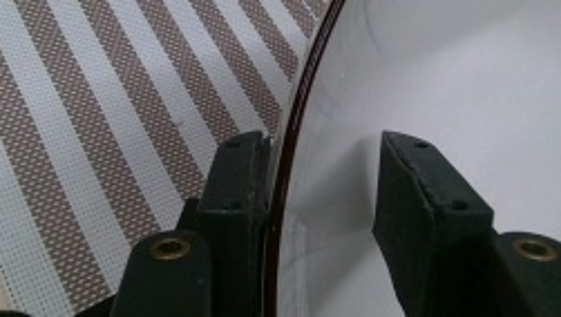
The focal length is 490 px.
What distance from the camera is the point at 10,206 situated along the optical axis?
5.90 inches

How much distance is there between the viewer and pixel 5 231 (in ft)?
0.481

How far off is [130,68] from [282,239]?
0.126 meters

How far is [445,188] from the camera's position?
0.257 ft

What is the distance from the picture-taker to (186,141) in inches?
7.13

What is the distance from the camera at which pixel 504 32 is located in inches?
5.00

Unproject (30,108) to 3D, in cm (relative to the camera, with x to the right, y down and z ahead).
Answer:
(-8.7, -1.7, 16.7)

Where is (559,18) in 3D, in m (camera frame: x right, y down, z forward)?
(0.079, -0.040, 0.136)

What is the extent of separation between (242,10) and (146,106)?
7.1 centimetres

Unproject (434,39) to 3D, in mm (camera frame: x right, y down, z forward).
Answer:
(36, -28, 112)

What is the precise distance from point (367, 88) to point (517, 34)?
5.8 centimetres

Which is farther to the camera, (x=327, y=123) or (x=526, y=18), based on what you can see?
(x=526, y=18)

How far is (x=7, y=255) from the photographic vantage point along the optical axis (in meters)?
0.144

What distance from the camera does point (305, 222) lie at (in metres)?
0.093

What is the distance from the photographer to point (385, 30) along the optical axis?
9.9cm

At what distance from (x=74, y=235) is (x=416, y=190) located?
115 millimetres

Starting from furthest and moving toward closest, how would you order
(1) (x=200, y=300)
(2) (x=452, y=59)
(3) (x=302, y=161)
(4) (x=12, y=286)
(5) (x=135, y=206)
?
(5) (x=135, y=206) > (4) (x=12, y=286) > (2) (x=452, y=59) > (3) (x=302, y=161) > (1) (x=200, y=300)

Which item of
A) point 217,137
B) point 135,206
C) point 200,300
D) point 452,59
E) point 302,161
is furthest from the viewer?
point 217,137

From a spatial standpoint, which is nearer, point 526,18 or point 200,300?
point 200,300

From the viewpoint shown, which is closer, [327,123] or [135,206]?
[327,123]

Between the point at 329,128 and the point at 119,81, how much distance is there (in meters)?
0.115

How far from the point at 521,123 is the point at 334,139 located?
7.6 cm

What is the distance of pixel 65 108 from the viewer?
171 mm
